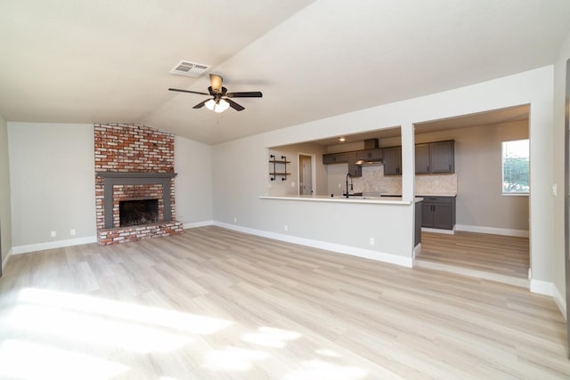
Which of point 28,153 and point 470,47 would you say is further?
point 28,153

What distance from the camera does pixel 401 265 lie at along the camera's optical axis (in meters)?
3.79

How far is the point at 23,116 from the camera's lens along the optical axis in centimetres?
459

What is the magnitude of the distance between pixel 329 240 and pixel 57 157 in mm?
6070

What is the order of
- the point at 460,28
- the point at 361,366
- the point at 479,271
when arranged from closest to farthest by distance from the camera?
the point at 361,366 → the point at 460,28 → the point at 479,271

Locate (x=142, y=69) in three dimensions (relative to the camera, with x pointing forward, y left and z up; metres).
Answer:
(3.25, 1.88, 1.59)

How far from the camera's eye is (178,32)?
2.50 m

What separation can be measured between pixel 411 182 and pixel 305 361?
2971 millimetres

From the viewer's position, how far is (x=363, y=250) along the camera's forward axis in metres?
4.27

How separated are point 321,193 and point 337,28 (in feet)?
19.3

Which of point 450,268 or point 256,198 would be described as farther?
point 256,198

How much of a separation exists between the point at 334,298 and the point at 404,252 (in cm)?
165

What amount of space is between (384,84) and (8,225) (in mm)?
6936

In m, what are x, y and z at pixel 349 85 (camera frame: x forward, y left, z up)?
(3.46, -0.91, 1.47)

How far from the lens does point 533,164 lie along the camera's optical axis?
2758 millimetres

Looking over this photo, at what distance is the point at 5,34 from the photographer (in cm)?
228

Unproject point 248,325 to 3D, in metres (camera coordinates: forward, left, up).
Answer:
(2.29, 0.35, -1.27)

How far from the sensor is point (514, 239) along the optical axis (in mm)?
4934

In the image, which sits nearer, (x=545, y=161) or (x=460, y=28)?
(x=460, y=28)

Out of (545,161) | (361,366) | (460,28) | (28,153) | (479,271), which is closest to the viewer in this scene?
(361,366)

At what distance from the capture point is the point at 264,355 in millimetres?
1894

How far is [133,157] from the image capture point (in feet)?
20.5

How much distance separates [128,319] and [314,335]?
72.6 inches
